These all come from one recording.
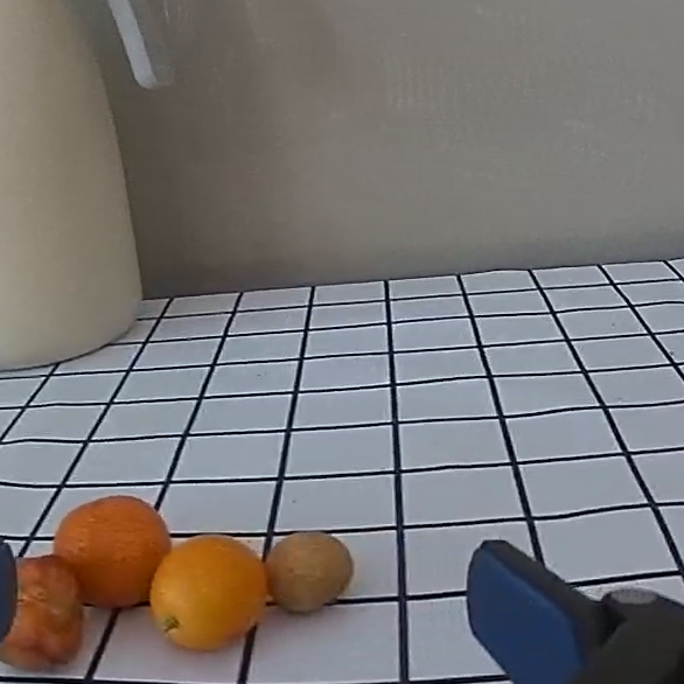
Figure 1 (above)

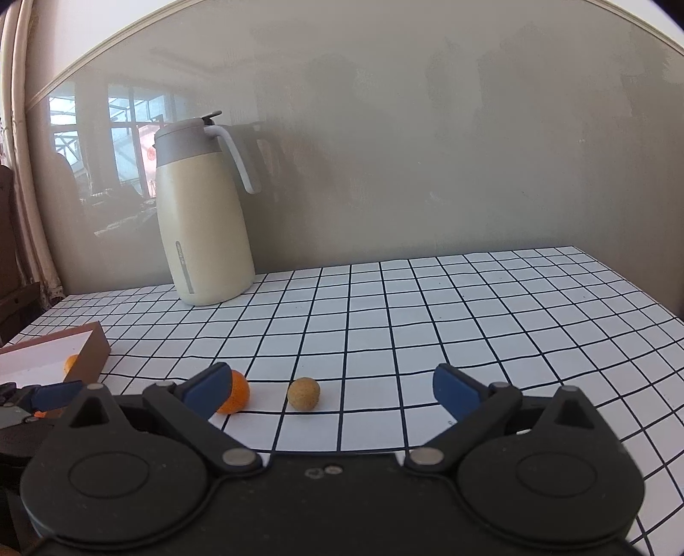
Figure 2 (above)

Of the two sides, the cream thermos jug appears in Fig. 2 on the left.
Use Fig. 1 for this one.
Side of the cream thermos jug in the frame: left.
